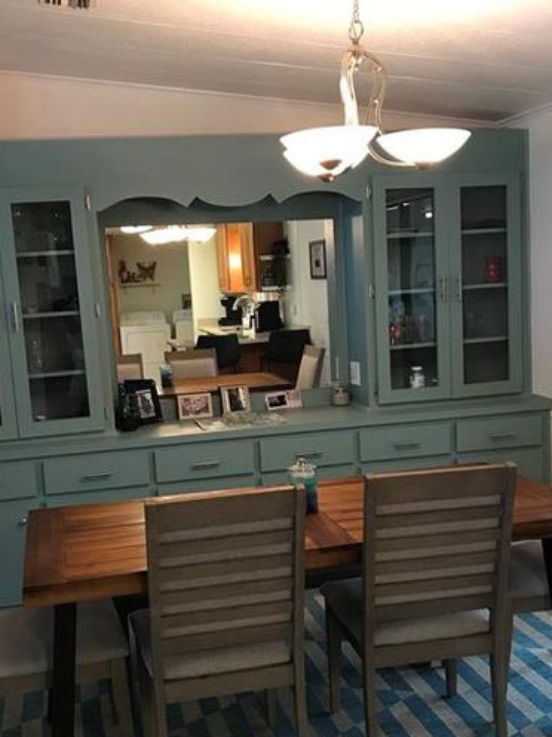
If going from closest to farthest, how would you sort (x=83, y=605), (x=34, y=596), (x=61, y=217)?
(x=34, y=596) → (x=83, y=605) → (x=61, y=217)

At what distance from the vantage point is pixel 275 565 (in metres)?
2.22

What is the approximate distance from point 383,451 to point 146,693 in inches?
82.3

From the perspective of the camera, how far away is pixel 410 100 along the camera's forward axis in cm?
422

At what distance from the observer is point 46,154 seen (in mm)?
3846

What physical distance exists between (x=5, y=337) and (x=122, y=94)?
4.53 ft

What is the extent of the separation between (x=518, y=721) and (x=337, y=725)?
60 centimetres

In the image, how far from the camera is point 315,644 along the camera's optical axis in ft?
11.0

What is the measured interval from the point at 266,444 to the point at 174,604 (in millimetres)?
1887

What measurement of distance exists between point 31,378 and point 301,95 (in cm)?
197

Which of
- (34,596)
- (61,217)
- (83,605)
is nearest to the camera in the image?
(34,596)

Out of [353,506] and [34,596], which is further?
[353,506]

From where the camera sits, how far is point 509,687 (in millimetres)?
2931

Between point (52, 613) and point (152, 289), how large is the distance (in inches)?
80.6

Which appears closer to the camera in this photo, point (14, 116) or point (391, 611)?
point (391, 611)

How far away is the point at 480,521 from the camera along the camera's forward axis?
2.32 meters

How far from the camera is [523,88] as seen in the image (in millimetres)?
3855

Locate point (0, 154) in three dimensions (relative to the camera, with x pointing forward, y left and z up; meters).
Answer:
(3.80, 1.26, 0.98)

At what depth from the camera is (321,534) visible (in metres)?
2.51

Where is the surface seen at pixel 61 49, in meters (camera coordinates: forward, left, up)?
(3.63, 0.93, 1.39)

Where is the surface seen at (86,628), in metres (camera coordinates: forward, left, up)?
(2.53, 0.59, -0.81)

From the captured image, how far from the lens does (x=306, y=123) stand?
176 inches

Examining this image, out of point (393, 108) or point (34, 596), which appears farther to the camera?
point (393, 108)
